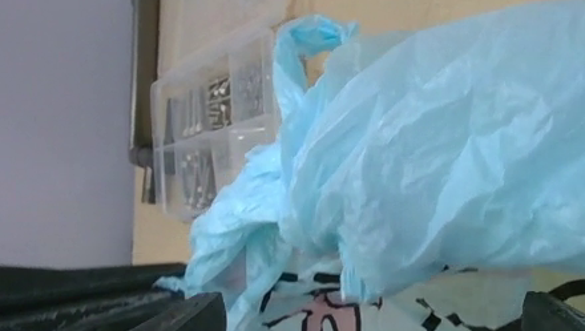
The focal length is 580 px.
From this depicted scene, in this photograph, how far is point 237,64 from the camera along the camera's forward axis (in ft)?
1.748

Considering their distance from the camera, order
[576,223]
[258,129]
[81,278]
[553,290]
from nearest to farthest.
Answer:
[576,223] < [553,290] < [81,278] < [258,129]

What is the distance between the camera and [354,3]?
1.358 feet

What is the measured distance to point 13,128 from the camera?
28.11 inches

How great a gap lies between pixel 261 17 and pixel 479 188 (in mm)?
422

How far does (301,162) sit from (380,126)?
2.4cm

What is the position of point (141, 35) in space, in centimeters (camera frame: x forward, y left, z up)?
(66.8, 16.0, 14.0)

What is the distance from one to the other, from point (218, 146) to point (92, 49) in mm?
293

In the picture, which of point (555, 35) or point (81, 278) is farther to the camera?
point (81, 278)

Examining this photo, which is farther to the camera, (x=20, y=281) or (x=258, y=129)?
(x=258, y=129)

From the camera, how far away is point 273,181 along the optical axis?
0.585 ft

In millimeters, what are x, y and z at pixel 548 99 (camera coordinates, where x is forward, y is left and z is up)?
(106, -49, 13)

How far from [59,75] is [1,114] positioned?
0.078 meters

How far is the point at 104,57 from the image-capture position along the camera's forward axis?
0.764 meters

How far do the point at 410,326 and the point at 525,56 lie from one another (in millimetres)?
138

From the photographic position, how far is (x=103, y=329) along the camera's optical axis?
18.5 centimetres

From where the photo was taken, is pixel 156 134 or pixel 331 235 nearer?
pixel 331 235

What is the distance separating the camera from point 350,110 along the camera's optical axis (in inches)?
5.30

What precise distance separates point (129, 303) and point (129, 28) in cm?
64.1

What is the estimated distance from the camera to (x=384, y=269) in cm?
12.4

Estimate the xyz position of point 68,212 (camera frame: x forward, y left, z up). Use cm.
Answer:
(75.6, 27.3, -5.9)

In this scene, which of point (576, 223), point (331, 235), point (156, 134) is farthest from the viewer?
point (156, 134)

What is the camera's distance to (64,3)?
73.3cm
